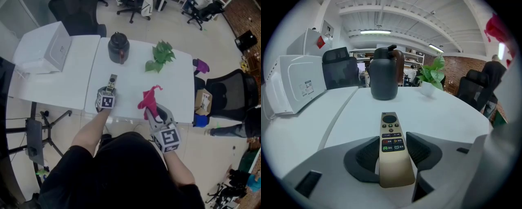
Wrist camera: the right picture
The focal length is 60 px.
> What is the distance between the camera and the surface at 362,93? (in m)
0.328 m
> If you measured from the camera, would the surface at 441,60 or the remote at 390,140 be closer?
the remote at 390,140
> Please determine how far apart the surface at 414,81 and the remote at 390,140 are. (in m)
2.454 m
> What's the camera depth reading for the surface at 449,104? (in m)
0.285 m
